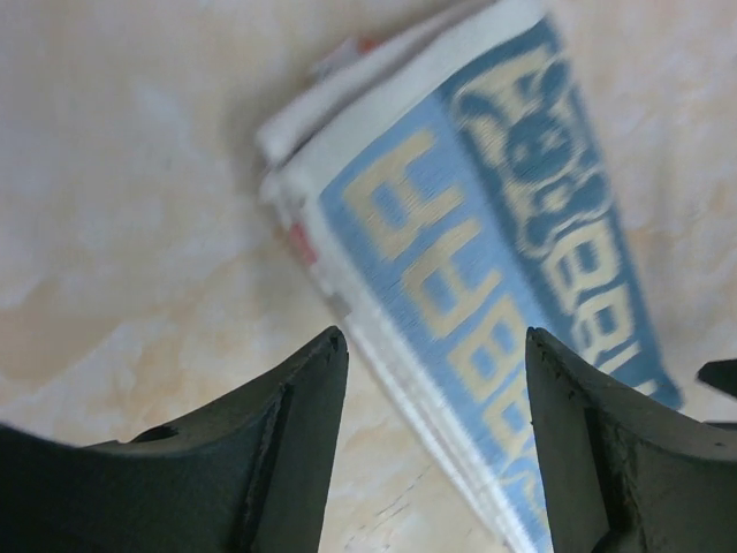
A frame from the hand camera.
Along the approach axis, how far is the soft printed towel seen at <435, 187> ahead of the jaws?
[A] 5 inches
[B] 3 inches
[B]
